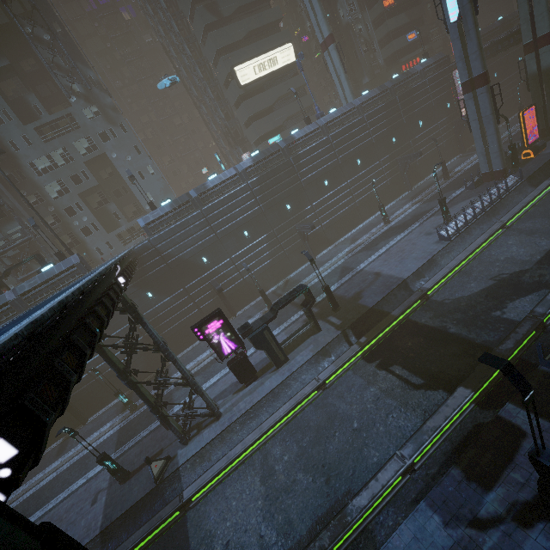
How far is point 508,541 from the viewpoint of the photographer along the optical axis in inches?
319

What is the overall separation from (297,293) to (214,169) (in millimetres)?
56588

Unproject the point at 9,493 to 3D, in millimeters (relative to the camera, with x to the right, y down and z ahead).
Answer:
(-3708, 3049, 3834)

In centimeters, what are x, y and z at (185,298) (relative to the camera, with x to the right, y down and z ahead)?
(-966, 254, 2958)

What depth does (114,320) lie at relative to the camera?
27422 mm

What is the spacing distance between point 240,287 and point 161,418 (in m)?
16.9

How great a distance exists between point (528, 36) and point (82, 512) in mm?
55981

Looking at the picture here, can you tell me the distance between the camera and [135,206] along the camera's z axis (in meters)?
43.0

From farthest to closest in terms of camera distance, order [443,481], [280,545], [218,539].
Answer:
[218,539] > [280,545] > [443,481]

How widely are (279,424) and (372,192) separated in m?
31.4

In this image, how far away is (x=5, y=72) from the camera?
107 feet

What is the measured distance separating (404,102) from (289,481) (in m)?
44.0

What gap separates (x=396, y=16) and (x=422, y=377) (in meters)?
58.3

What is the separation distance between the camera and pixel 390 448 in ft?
42.2

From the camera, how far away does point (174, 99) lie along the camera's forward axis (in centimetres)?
6056

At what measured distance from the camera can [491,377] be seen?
1275 cm

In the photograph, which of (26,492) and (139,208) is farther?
(139,208)

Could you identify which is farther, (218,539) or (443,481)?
(218,539)

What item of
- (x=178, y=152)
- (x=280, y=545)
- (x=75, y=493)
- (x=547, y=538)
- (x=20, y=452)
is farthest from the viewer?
(x=178, y=152)

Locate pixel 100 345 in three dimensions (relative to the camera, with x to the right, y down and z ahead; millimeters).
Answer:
(-9628, 3903, 15141)

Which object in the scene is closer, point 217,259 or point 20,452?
point 20,452

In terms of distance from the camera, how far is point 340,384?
1741 centimetres

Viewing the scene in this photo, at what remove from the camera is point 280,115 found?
4241 centimetres
